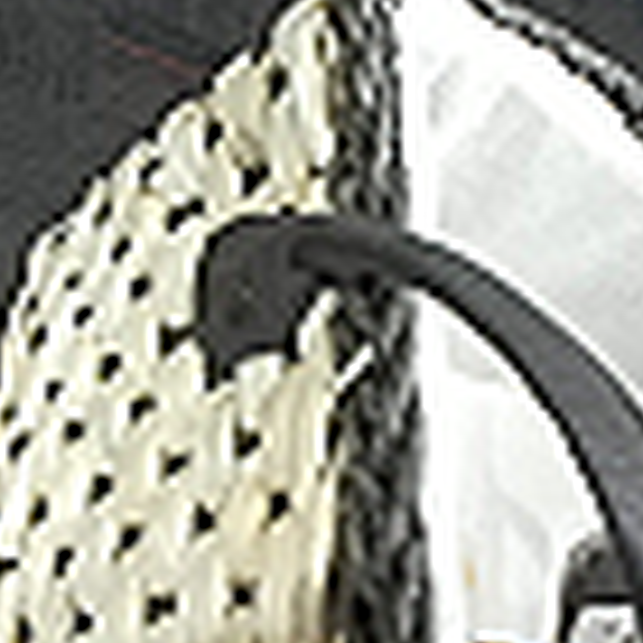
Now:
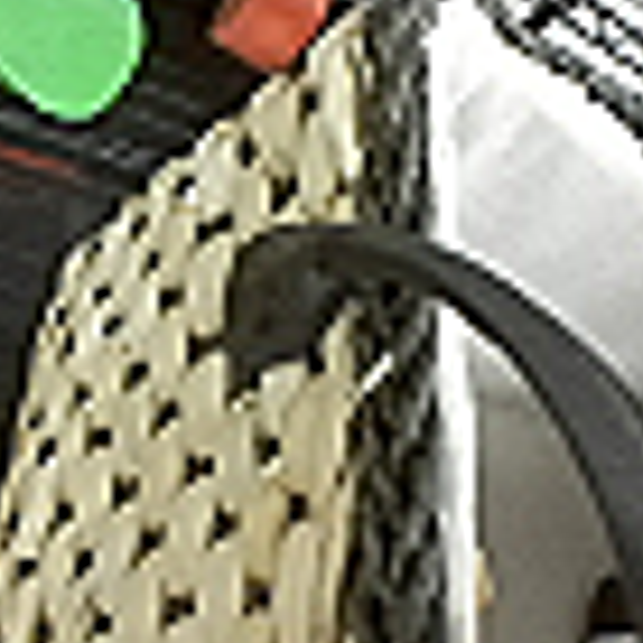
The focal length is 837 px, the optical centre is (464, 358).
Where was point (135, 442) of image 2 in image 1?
[110, 436]
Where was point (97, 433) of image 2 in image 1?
[71, 426]
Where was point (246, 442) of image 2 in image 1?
[226, 435]
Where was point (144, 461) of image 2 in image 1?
[120, 455]
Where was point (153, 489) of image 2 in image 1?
[132, 484]
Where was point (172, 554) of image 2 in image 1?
[152, 552]
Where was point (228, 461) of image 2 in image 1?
[207, 454]
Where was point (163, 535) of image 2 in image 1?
[142, 533]
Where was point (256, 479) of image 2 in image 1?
[236, 474]
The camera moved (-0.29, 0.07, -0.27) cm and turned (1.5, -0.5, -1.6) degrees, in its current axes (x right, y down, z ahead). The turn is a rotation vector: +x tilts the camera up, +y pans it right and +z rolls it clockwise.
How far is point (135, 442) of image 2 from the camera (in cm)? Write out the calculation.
In image 1: (110, 436)
Lens distortion: small
Without the rotation = (110, 436) rotated by (-1.5, 0.5, 1.6) degrees = (115, 448)
Shift in x = 115 − 135 = -20 px
Pixels from centre = 115 − 464 = -349 px
Depth = (focal length × move right − pixels from centre × move ahead) / shift = (837 × (-0.29) − (-349) × (-0.27)) / (-20) = (-242.73 − 94.23) / (-20) = -336.96 / (-20) = 16.8 cm
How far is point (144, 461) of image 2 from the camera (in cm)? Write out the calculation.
In image 1: (120, 455)
Lens distortion: small
Without the rotation = (120, 455) rotated by (-1.5, 0.5, 1.6) degrees = (125, 467)
Shift in x = 125 − 144 = -19 px
Pixels from centre = 125 − 464 = -339 px
Depth = (focal length × move right − pixels from centre × move ahead) / shift = (837 × (-0.29) − (-339) × (-0.27)) / (-19) = (-242.73 − 91.53) / (-19) = -334.26 / (-19) = 17.6 cm
